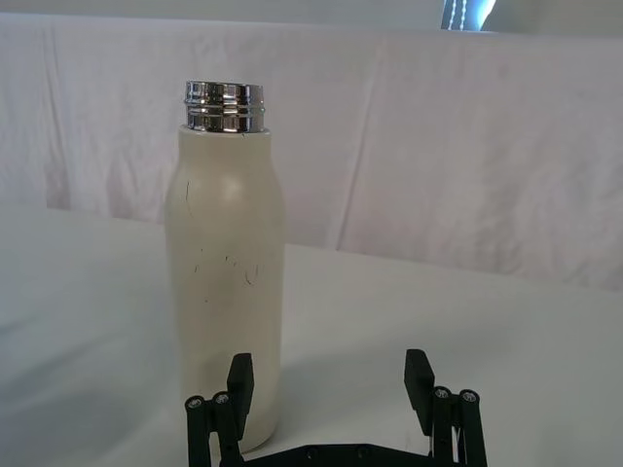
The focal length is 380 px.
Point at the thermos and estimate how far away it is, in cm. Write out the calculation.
Position in the image: (225, 264)
Edges: (170, 267), (283, 267)
Size in the image = 283 - 170 = 113 px
Actual size ~ 6.1 cm
Depth = focal length * actual size / size in the image = 380 * 6.1 / 113 = 20.5 cm
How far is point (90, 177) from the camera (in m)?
0.688
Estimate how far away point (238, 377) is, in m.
0.158
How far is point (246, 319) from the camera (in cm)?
20.9
